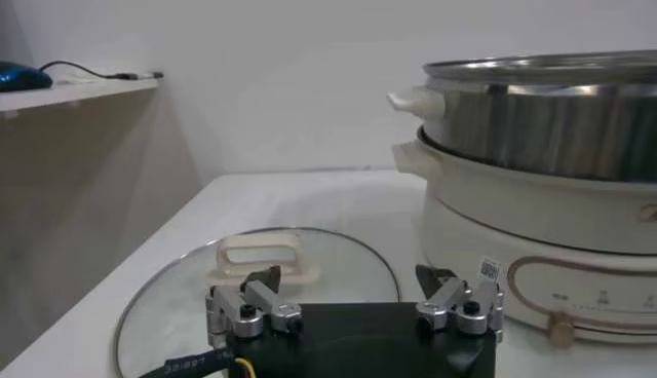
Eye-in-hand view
[request] Depth of the surface at <199, 257> from the viewer? I need it in cm.
[reply] 43.2cm.
[request] what is distance of the surface at <205, 83> to the camera
I need it in cm.
[reply] 66.8cm.
[request] How far off is the surface at <103, 153> from whoever took this picture? I need it in cm.
[reply] 72.7cm.
[request] I wonder if the surface at <300, 264> is further away from the camera than the surface at <616, 153>.
[reply] Yes.
[request] How far is the surface at <227, 248> from where the picture was taken? I need it in cm.
[reply] 32.7cm.
[request] What is the depth value of the surface at <228, 198>? I need it in cm.
[reply] 61.1cm.
